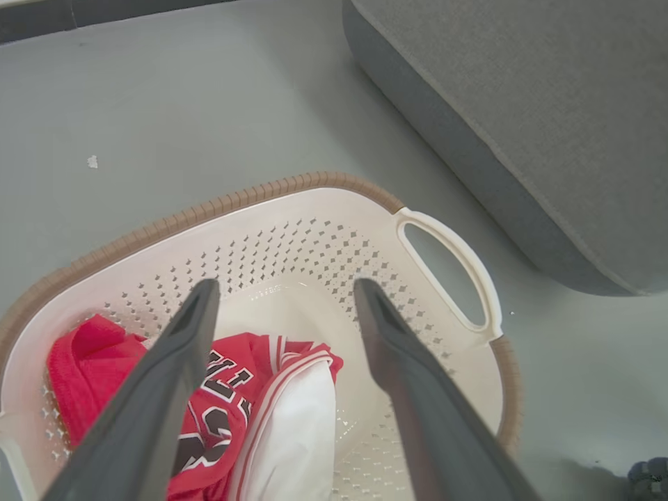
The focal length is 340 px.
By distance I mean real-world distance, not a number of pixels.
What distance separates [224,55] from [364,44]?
0.702ft

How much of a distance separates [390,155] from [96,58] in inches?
17.31

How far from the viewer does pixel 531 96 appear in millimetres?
344

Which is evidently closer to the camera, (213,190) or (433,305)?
(433,305)

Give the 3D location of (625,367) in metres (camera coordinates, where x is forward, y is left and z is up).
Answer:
(0.483, -0.385, -0.154)

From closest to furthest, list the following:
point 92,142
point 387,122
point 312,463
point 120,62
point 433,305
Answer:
point 312,463
point 433,305
point 92,142
point 120,62
point 387,122

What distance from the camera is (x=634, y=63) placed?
11.16 inches

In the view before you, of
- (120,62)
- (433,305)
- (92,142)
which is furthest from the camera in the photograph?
(120,62)

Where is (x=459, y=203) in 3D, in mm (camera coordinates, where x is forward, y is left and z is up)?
(514, -179, 68)

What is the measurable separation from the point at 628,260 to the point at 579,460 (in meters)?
0.226

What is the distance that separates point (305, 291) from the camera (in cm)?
37.2

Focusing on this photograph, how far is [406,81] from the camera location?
0.452m

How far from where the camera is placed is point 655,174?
0.982ft

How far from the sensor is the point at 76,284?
0.553 ft

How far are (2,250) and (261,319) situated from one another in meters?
0.263

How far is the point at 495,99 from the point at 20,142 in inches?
20.76

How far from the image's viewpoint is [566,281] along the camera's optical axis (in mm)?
411

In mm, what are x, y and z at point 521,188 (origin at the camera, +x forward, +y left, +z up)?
(390, -202, 67)

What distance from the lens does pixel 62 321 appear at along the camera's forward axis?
0.581ft

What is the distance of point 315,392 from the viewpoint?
0.765 feet

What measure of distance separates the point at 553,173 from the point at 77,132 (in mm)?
526

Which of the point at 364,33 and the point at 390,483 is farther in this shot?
the point at 364,33
